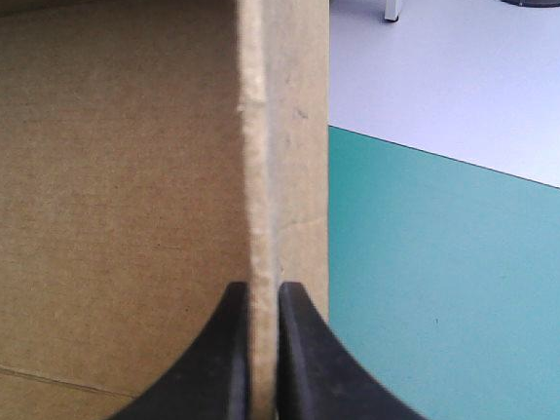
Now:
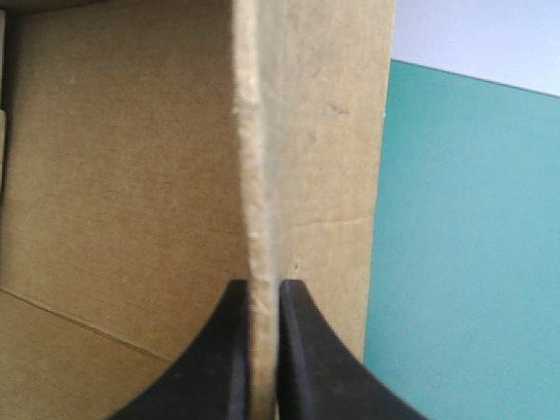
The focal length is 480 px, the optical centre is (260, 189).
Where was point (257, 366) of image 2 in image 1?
moved
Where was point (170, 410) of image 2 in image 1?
on the gripper
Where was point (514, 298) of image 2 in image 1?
[386, 308]
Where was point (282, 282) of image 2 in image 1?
moved
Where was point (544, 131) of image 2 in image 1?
[420, 183]
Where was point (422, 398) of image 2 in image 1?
hidden
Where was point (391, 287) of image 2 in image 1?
hidden
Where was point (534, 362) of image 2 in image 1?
[396, 356]
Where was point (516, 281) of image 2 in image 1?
[389, 295]
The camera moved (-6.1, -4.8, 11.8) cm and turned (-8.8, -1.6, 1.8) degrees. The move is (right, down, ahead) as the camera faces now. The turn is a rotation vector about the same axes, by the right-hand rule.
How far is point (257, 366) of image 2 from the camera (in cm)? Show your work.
In image 1: it moved, so can't triangulate
Depth by eye ≈ 9.5 cm
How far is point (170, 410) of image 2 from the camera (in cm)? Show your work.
In image 1: it moves with the camera, so can't triangulate
Depth by eye ≈ 6.7 cm
